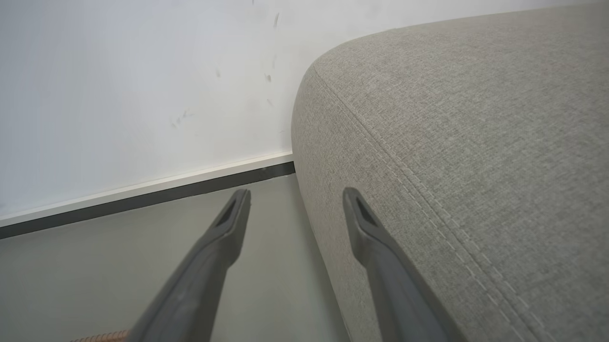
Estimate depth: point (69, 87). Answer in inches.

14.2

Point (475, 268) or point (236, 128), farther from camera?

point (236, 128)

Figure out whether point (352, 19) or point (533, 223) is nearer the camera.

point (533, 223)

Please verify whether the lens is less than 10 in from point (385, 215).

yes

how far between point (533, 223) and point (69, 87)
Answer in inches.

23.3

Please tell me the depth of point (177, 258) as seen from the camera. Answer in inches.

17.8

